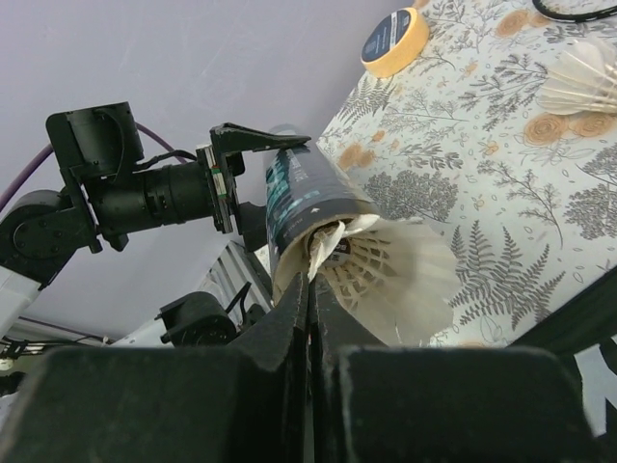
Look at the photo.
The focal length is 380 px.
Prompt: Depth order question: does pixel (410, 169) come after pixel (489, 197) going away from the camera? Reply YES or NO.
Response: YES

Prompt: Pixel (531, 104) is how far from the camera? Answer in a sentence.
Response: The camera is 387 millimetres from pixel (531, 104).

Prompt: Please give distance of pixel (410, 169) from pixel (129, 341). Tell me briefly.
Response: roughly 389 millimetres

Prompt: Work out how far pixel (529, 41) is from the camera's viewpoint. Tell me briefly.
Response: Approximately 424 millimetres.

